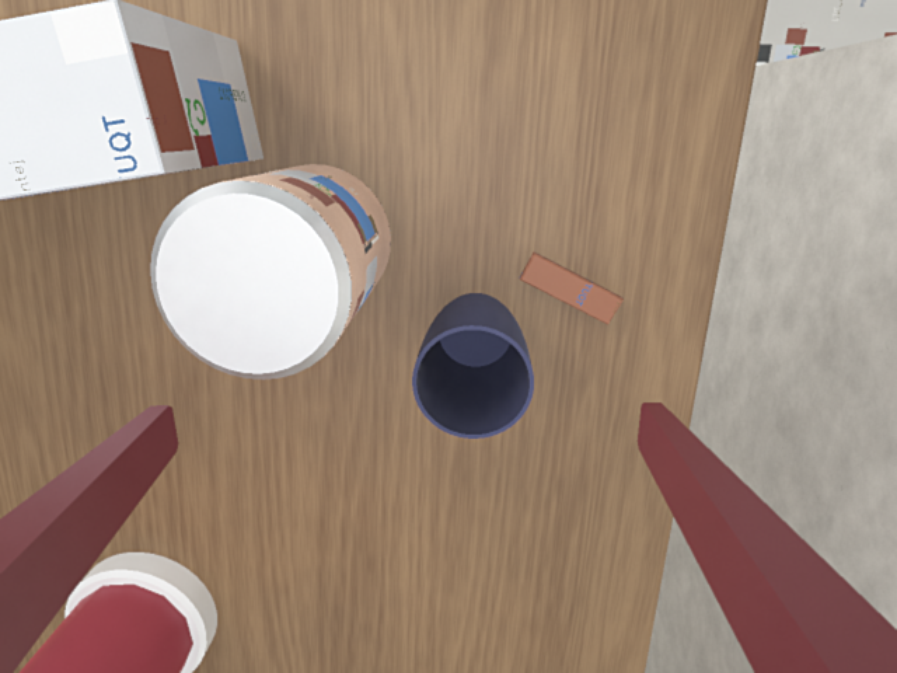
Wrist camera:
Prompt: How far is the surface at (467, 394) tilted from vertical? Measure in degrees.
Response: 4

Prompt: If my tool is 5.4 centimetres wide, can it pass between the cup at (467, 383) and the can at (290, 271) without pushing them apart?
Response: no

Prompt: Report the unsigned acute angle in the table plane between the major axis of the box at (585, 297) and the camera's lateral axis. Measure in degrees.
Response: 27

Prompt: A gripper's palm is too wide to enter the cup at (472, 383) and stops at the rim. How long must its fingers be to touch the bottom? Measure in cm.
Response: 7.1

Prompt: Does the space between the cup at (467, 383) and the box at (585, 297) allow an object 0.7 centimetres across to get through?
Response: yes

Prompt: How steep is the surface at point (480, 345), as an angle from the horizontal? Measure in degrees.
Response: 0

